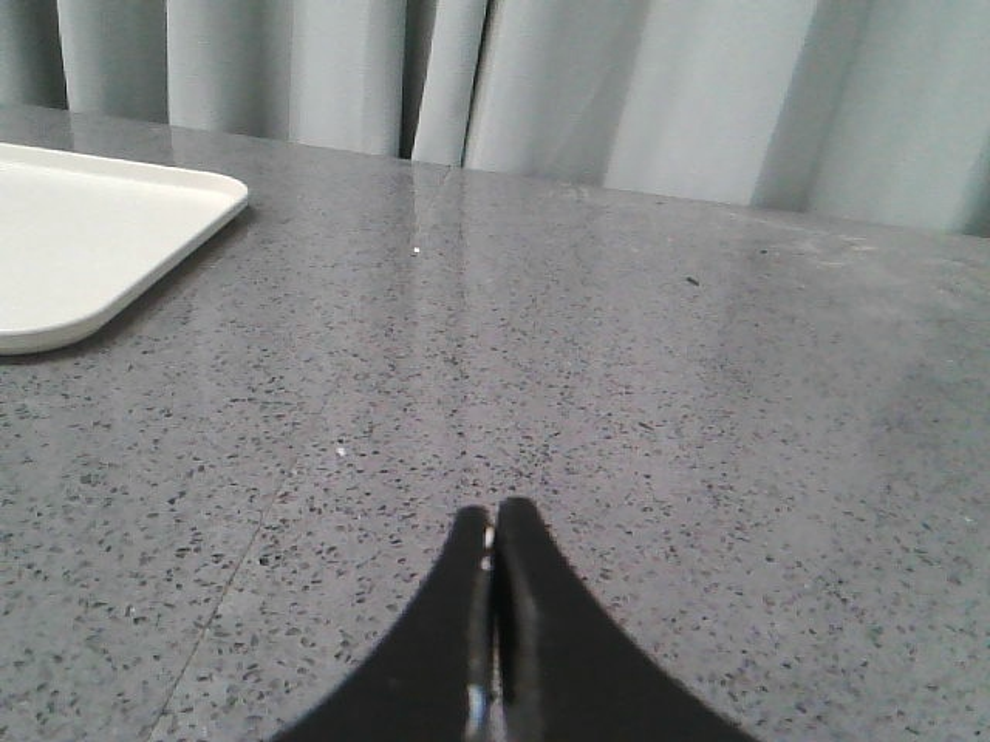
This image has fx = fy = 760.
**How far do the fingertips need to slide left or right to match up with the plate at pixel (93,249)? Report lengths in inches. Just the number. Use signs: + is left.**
7.8

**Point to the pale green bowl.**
No pale green bowl in this image.

